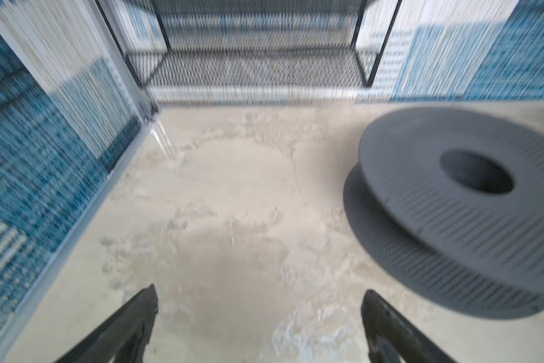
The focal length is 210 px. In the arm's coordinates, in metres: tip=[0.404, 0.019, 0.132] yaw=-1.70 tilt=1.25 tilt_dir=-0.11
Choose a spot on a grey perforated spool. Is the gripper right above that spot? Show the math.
Grey perforated spool: pixel (432, 275)
Spot straight below the gripper: (265, 350)
Error right in the image ≈ 0.160 m
Error up in the image ≈ 0.049 m
Image right, in the arm's axes = (cos(yaw), sin(yaw)) = (cos(-1.70), sin(-1.70)) = (-0.129, -0.992)
Image up, in the arm's axes = (-sin(yaw), cos(yaw)) = (0.992, -0.129)
Move = error right × image right + error up × image up = 0.160 × (-0.129, -0.992) + 0.049 × (0.992, -0.129) = (0.028, -0.165) m
Goal = tip + move = (0.404, 0.019) + (0.028, -0.165) = (0.432, -0.146) m
Distance to move = √(0.028² + (-0.165)²) = 0.167 m
Lined up (within 0.02 m)? 0.167 ≥ 0.02, so no
